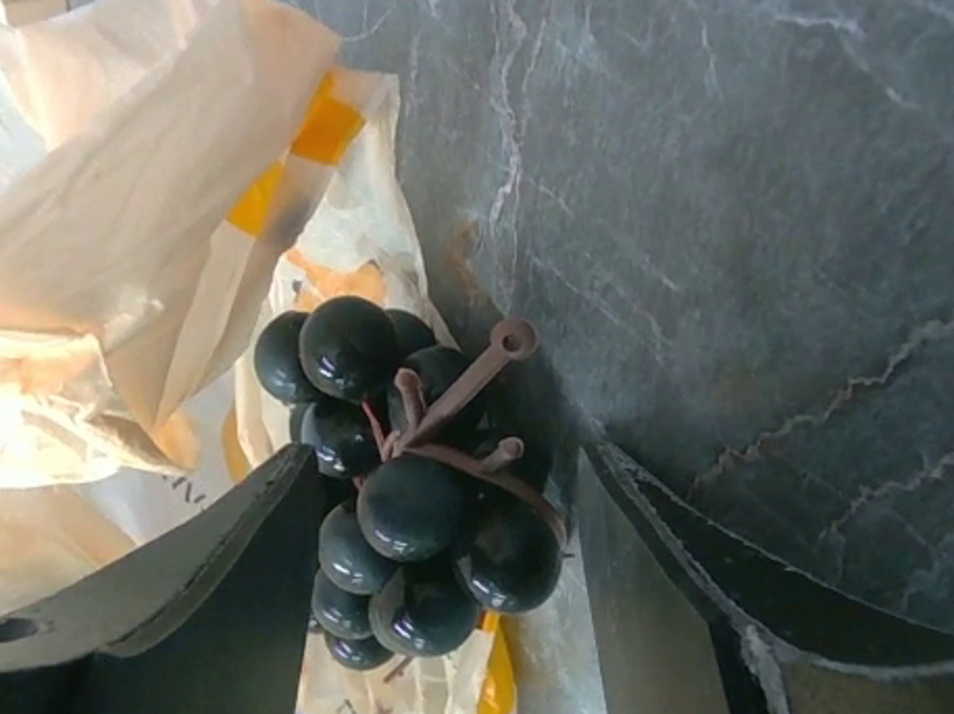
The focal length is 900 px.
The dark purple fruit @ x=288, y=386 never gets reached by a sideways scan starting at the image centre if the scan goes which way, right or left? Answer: Right.
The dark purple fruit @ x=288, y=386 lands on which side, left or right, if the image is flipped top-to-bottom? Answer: Left.
